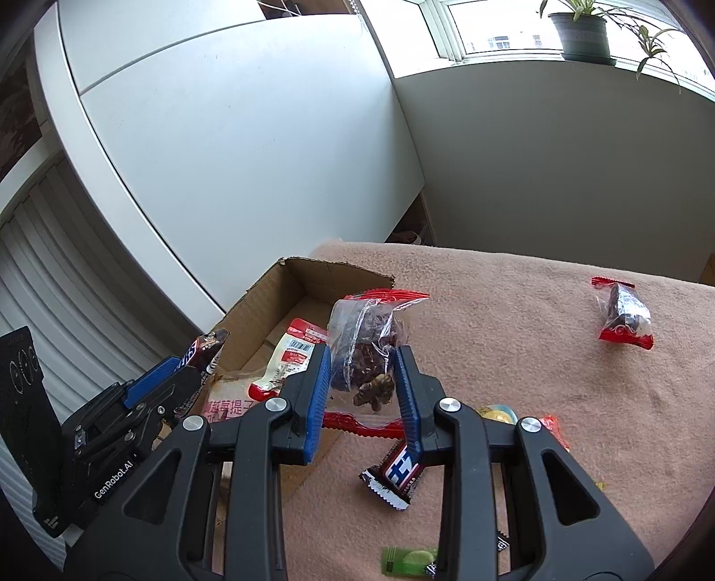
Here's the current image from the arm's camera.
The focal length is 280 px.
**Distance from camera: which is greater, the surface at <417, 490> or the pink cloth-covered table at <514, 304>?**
The pink cloth-covered table at <514, 304>.

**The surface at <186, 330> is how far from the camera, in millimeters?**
390 mm.

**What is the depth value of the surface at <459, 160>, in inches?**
24.3 in.

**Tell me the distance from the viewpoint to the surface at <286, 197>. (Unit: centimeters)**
38.2 cm.

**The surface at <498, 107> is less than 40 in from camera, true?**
Yep.

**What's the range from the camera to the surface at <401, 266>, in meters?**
0.316 m.

